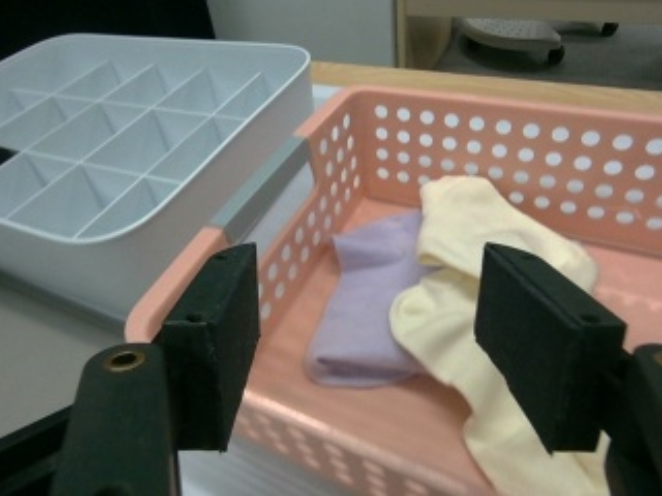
Q: The point at column 112, row 302 and the point at column 507, row 32: how much farther off is the second one in cm? Tell me briefly.
A: Just about 143.0 cm.
Q: I'd like to know the distance between the pink basket near column 619, row 168 and the lilac sock near column 369, row 300. [cm] Tell me briefly.
A: Approximately 15.3 cm.
Q: At what distance from the camera does the lilac sock near column 369, row 300 appear in cm? Tell me briefly.
A: 25.2 cm, roughly.
Q: Judge whether the pink basket near column 619, row 168 lies more than 10 cm away from the camera. (Y/N)
A: Y
Q: What's the camera depth reading for the point at column 154, row 139 in cm? Tell me briefly.
A: Roughly 37.0 cm.
Q: Depth to the point at column 48, row 176, please. [cm] Answer in a sentence.
A: It's 34.4 cm away.
Q: Looking at this photo, what's the depth of the point at column 596, row 40 in cm? Answer in a sentence.
A: Its depth is about 176.8 cm.
Q: Depth comparison between the point at column 199, row 108 and the point at column 193, row 437: which is farther? Answer in a sentence.
A: The point at column 199, row 108 is the farther one.
